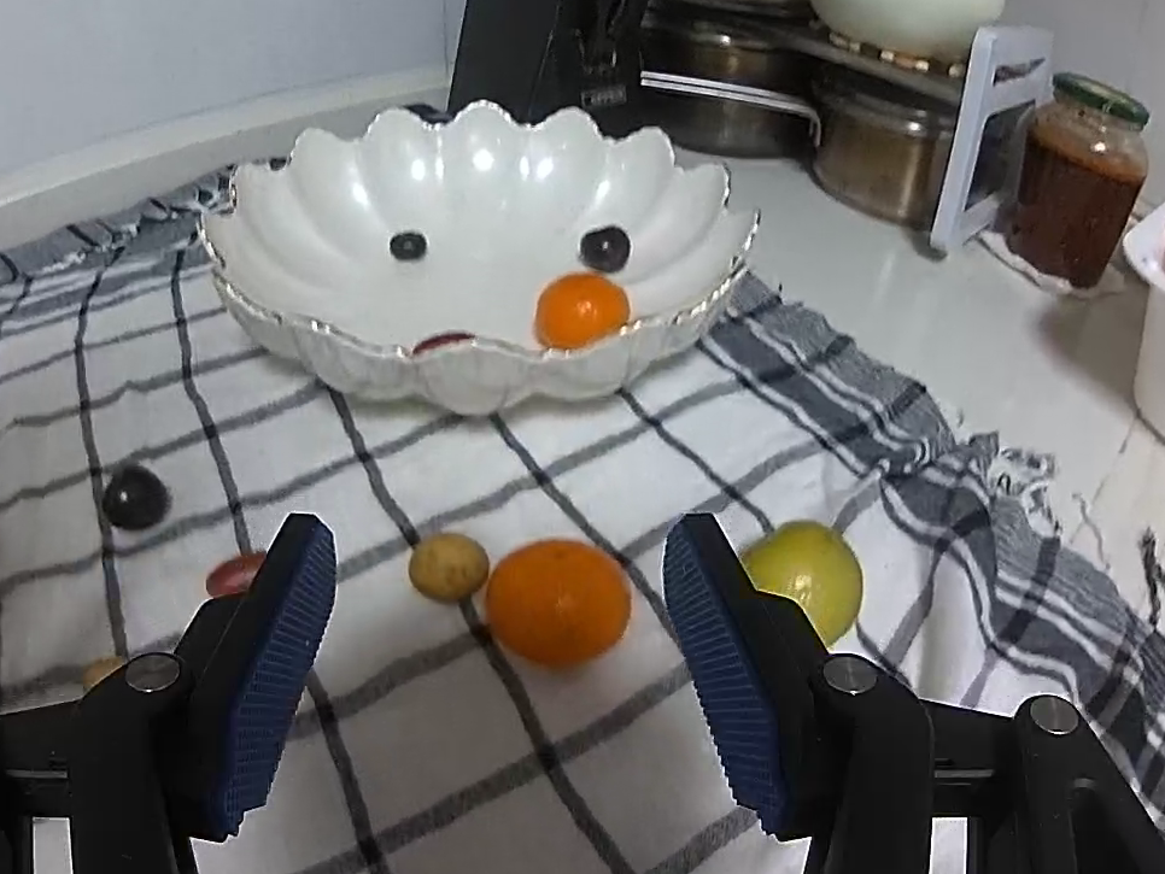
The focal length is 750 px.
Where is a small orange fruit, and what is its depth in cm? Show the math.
Position in the image: (579, 308)
Opposite edges: (537, 311), (628, 311)
Apparent span = 628 - 537 = 91 px
Actual span: about 4.3 cm
Depth = focal length * actual span / apparent span = 750 * 4.3 / 91 = 35.4 cm
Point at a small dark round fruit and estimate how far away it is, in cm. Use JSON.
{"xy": [606, 247], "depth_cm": 41.6}
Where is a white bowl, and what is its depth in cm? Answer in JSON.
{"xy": [504, 199], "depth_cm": 47.6}
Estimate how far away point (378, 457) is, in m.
0.31
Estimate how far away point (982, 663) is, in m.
0.20
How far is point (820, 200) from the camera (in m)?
0.54
